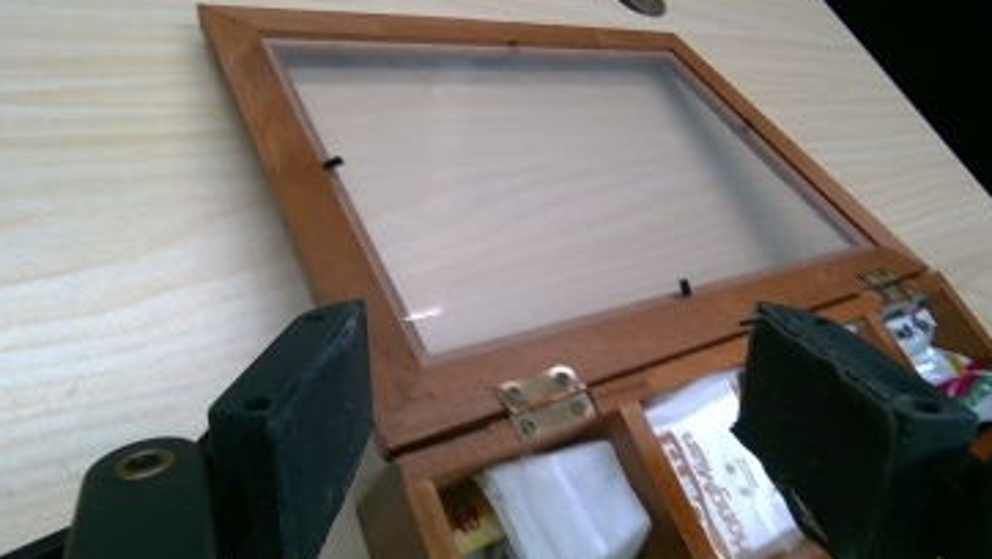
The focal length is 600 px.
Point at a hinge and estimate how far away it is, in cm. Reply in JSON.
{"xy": [546, 401], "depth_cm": 15.3}
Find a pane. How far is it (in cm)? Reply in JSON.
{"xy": [560, 182], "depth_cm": 27.3}
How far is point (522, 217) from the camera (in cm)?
25.2
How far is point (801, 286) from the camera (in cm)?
22.3
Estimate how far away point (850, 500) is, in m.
0.074
